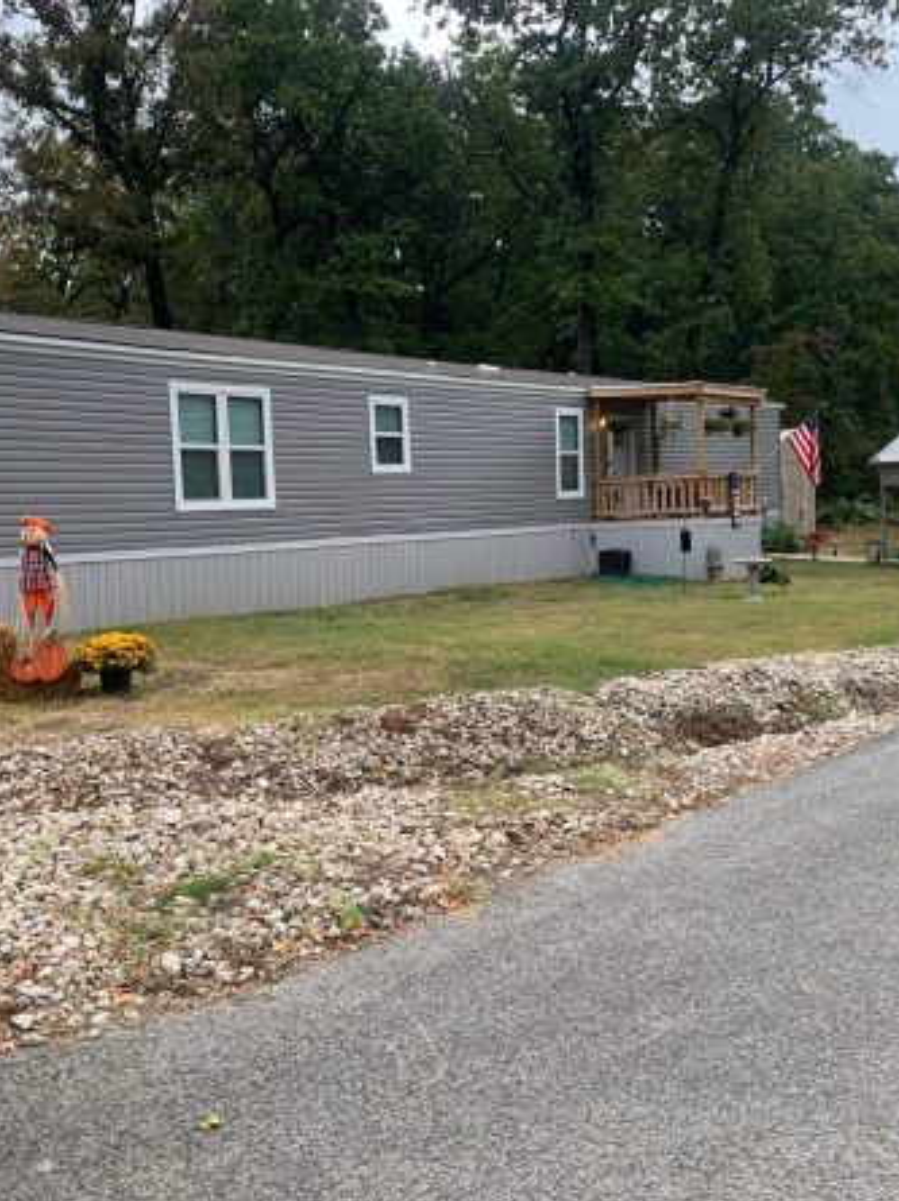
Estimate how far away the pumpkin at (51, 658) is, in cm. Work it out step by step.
Edges: (52, 638), (52, 683)
Actual size ≈ 33.3 cm
Apparent size = 683 − 638 = 45 px
Focal length ≈ 1260 px
Depth = focal length × actual size ÷ apparent size = 1260 × 33.3 ÷ 45 = 932.4 cm
